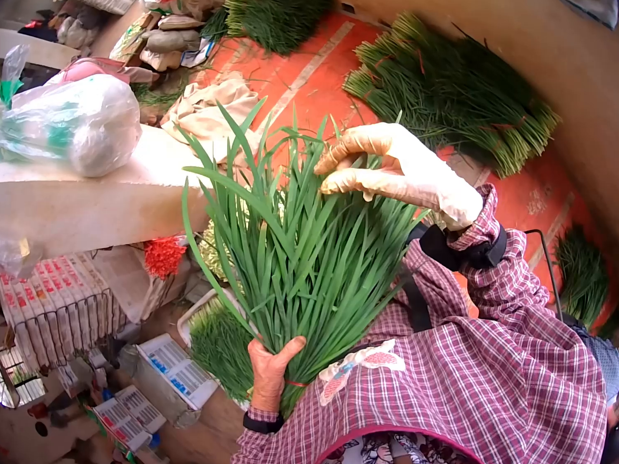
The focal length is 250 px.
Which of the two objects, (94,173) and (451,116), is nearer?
(94,173)

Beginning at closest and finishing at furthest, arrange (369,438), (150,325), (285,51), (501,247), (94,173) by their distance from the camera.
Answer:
(369,438), (501,247), (94,173), (285,51), (150,325)

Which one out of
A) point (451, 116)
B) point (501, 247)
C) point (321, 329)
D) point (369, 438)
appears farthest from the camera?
point (451, 116)

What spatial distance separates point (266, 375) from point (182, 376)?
63.38 inches

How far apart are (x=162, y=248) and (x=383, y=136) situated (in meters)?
0.949

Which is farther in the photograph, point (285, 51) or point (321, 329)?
point (285, 51)

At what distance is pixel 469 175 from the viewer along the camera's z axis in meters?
1.073

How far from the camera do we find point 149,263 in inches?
34.04

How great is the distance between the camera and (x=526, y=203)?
3.289 ft

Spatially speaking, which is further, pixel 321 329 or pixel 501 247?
pixel 321 329

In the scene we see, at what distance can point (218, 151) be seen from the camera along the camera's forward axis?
134.2 cm

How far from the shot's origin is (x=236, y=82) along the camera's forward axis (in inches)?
49.23

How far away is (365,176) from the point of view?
0.712 ft

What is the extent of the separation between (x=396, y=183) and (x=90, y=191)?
78.3 cm

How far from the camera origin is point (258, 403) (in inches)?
12.51

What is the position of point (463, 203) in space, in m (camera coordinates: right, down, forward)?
(0.140, -0.026, 0.200)

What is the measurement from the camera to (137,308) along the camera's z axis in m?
1.210

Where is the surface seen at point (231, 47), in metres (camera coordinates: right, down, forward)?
(-0.525, -1.256, 1.324)

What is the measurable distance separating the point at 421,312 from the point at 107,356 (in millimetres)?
2410

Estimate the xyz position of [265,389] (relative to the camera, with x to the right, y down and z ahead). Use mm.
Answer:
(-65, 236, 322)

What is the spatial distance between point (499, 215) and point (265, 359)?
1.310 meters

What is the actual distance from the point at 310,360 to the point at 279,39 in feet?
5.111

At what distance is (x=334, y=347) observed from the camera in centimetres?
35.5
